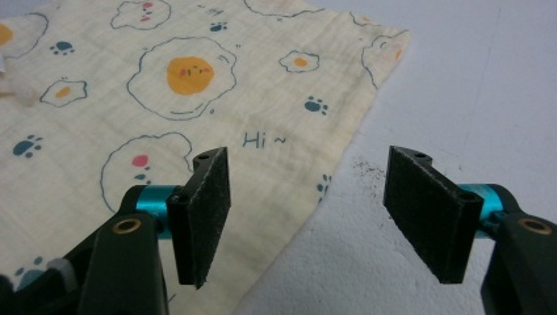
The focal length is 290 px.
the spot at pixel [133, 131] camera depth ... 16.9 centimetres
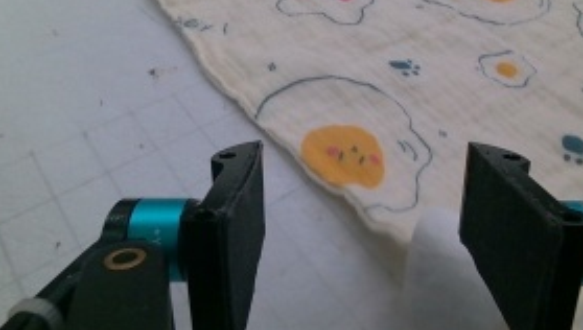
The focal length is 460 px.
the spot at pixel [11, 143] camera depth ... 18.4 centimetres
